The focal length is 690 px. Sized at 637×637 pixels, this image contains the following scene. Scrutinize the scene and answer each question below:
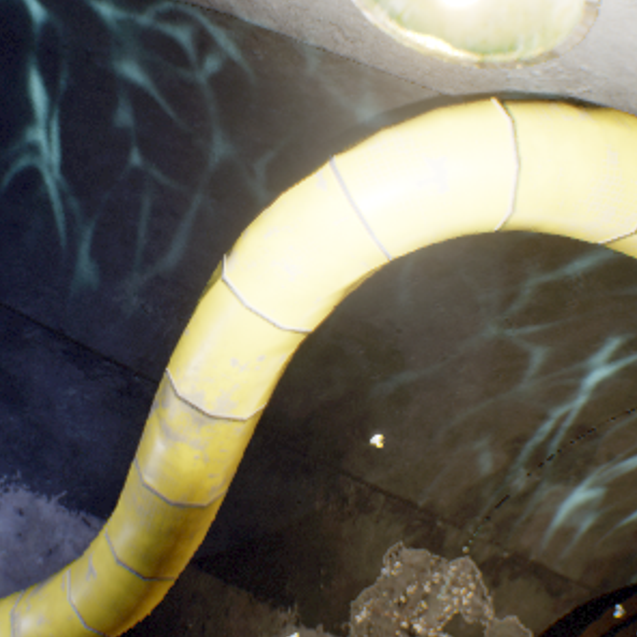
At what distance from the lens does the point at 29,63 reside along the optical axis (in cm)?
365

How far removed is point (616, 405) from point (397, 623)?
2.00 m

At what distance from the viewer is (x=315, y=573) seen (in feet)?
14.6

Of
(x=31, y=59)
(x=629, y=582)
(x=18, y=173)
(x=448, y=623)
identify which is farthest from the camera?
(x=629, y=582)

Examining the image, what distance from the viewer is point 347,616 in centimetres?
465

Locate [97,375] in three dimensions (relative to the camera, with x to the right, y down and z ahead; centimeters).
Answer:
(-141, 36, 420)

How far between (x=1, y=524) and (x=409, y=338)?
2770 mm

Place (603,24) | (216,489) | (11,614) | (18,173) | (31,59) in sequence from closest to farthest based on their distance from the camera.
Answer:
1. (603,24)
2. (216,489)
3. (11,614)
4. (31,59)
5. (18,173)

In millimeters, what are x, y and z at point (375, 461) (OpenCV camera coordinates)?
(310, 876, 4441)

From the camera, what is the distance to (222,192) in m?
3.69

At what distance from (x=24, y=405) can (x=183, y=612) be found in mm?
1623

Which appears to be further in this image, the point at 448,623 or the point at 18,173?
the point at 448,623

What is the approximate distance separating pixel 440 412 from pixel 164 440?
215 centimetres

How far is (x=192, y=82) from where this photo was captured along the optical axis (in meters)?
3.29

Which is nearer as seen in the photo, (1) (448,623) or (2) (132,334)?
(2) (132,334)

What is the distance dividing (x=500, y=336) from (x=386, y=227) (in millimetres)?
1991

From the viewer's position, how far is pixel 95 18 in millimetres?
3223

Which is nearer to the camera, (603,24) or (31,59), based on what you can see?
(603,24)

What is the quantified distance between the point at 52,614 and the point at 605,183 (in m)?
3.02

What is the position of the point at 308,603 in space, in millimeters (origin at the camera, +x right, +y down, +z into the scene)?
(-102, 1778, 4465)

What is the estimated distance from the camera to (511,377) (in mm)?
4321

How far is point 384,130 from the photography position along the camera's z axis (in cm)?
233

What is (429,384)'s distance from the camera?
167 inches
